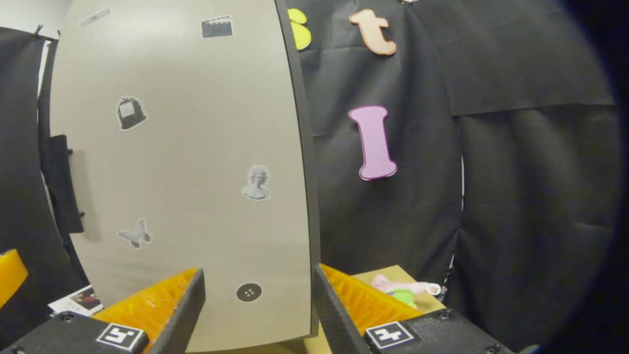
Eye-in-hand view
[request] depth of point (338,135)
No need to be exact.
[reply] ~34 in
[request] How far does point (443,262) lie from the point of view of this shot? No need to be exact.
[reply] ~40 in
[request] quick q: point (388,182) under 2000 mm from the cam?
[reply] Yes
